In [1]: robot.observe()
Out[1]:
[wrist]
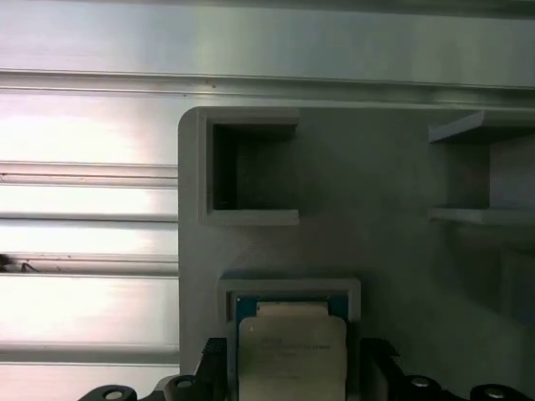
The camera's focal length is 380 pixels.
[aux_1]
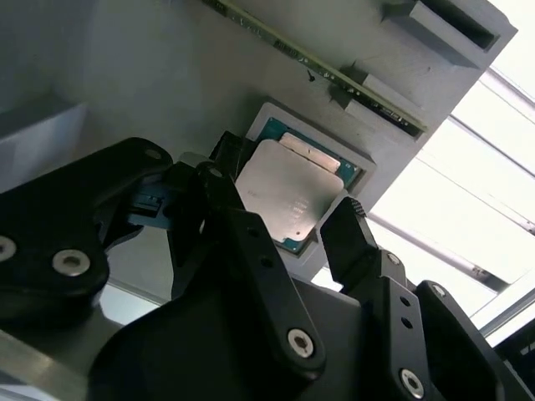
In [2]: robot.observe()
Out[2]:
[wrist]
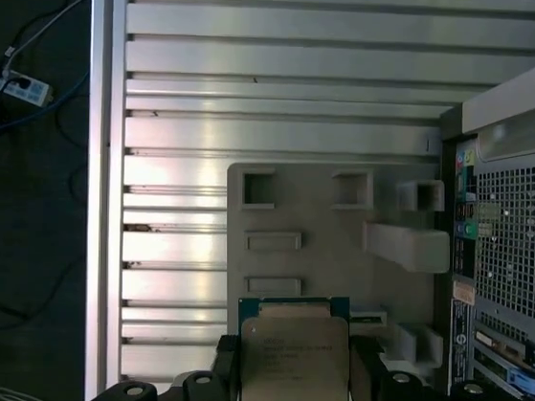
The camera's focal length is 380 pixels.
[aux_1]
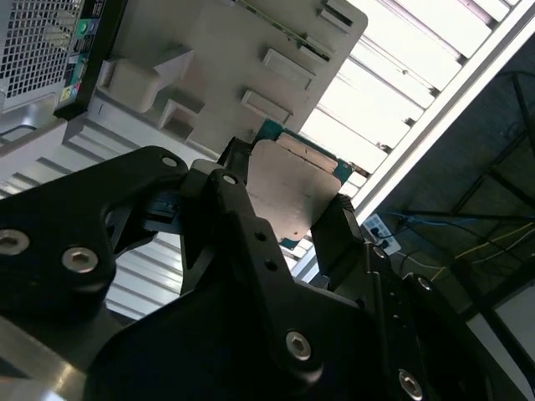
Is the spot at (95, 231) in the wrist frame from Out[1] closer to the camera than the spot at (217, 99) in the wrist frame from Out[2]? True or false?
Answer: True.
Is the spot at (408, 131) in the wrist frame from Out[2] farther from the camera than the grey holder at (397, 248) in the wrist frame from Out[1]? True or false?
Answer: True.
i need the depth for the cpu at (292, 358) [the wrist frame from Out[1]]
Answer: 14.8 centimeters.
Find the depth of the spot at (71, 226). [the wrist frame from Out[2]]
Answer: 118.4 centimeters.
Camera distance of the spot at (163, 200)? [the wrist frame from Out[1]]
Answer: 16.7 centimeters.
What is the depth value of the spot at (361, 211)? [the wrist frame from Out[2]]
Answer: 39.3 centimeters.
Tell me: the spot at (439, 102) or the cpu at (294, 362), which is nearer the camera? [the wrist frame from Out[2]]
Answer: The cpu at (294, 362).
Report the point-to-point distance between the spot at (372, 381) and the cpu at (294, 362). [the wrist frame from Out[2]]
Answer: 4.0 centimeters.
